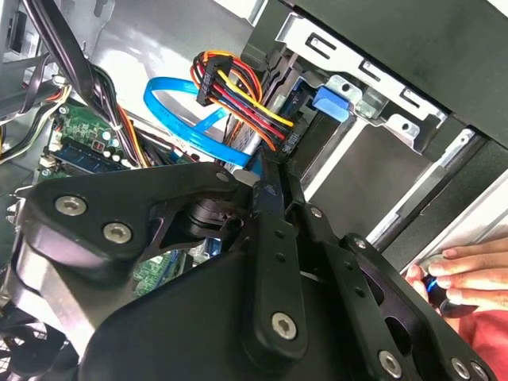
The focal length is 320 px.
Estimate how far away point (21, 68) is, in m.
0.21
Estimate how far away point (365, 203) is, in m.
0.21
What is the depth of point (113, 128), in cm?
23.3
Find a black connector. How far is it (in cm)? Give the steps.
Location: (219, 63)
Edge pixels: (201, 105), (223, 56)
Size in the image = sqrt((223 - 201)^2 + (105 - 56)^2) = 54 px
Physical size ≈ 2.5 cm
Depth = focal length * physical size / size in the image = 320 * 2.5 / 54 = 14.8 cm
